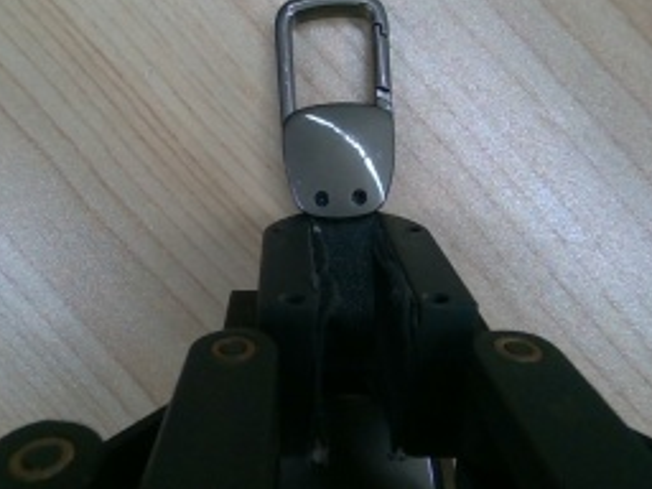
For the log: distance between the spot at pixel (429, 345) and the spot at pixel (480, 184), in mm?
49 millimeters
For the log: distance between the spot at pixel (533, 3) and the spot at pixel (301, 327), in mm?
81 millimeters
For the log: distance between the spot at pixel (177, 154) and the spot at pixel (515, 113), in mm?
67 millimeters
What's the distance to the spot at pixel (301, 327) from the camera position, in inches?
2.8 inches
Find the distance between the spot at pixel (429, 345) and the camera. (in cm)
7.2 centimeters
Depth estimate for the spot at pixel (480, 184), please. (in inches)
4.4 inches
